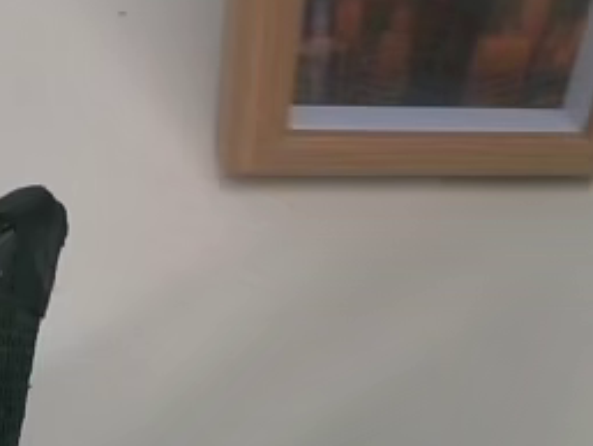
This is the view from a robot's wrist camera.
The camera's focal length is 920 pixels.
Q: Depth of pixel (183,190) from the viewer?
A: 24.6 centimeters
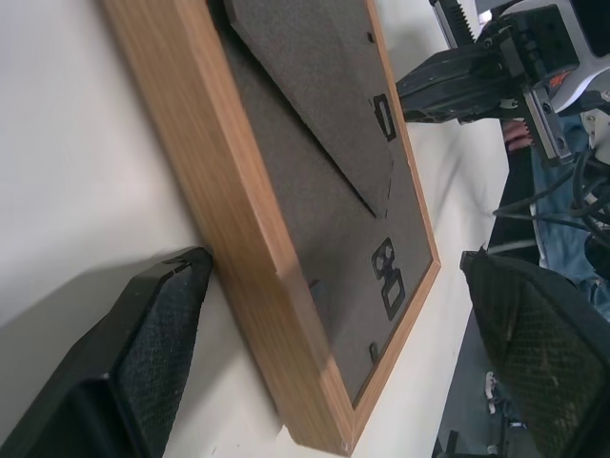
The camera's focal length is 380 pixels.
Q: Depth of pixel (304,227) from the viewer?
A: 10.1 centimeters
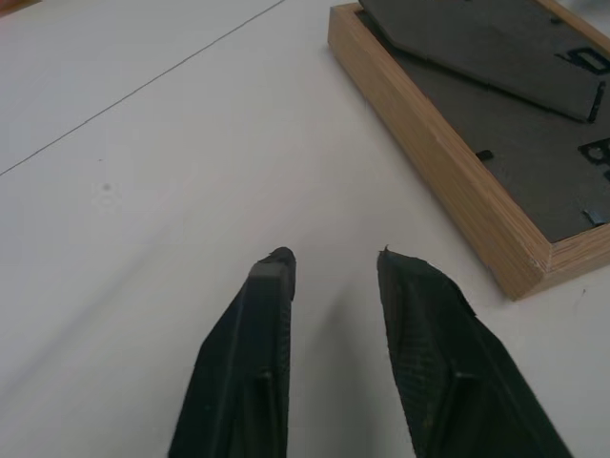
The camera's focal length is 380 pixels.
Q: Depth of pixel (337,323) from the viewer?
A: 12.6 centimeters
